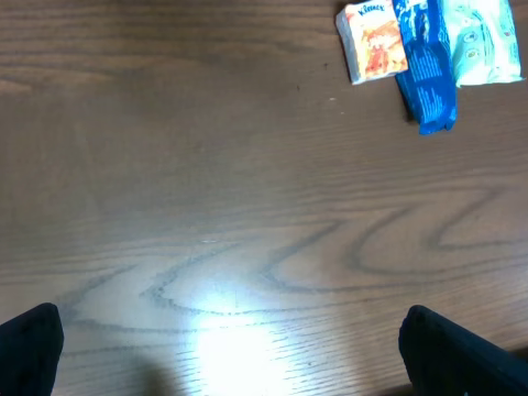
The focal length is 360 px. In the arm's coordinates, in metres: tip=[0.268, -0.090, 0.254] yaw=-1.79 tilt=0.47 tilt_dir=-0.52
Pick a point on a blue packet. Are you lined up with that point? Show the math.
Blue packet: at (426, 83)
Going straight down, the gripper lands at: (187, 228)
Offset right in the picture ≈ 0.241 m
Offset up in the picture ≈ 0.151 m
Picture right, in the arm's axes = (cos(yaw), sin(yaw)) = (cos(-1.79), sin(-1.79)) = (-0.217, -0.976)
Picture up, in the arm's axes = (-sin(yaw), cos(yaw)) = (0.976, -0.217)
Move = offset right × picture right + offset up × picture up = 0.241 × (-0.217, -0.976) + 0.151 × (0.976, -0.217) = (0.095, -0.268) m
Target = tip + move = (0.268, -0.090) + (0.095, -0.268) = (0.363, -0.358) m
Distance to move = √(0.095² + (-0.268)²) = 0.284 m
Lined up (within 0.02 m)? 0.284 ≥ 0.02, so no
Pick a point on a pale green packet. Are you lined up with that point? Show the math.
Pale green packet: at (476, 18)
Going straight down, the gripper lands at: (187, 228)
Offset right in the picture ≈ 0.301 m
Offset up in the picture ≈ 0.224 m
Picture right, in the arm's axes = (cos(yaw), sin(yaw)) = (cos(-1.79), sin(-1.79)) = (-0.217, -0.976)
Picture up, in the arm's axes = (-sin(yaw), cos(yaw)) = (0.976, -0.217)
Move = offset right × picture right + offset up × picture up = 0.301 × (-0.217, -0.976) + 0.224 × (0.976, -0.217) = (0.153, -0.342) m
Target = tip + move = (0.268, -0.090) + (0.153, -0.342) = (0.421, -0.432) m
Distance to move = √(0.153² + (-0.342)²) = 0.375 m
Lined up (within 0.02 m)? 0.375 ≥ 0.02, so no
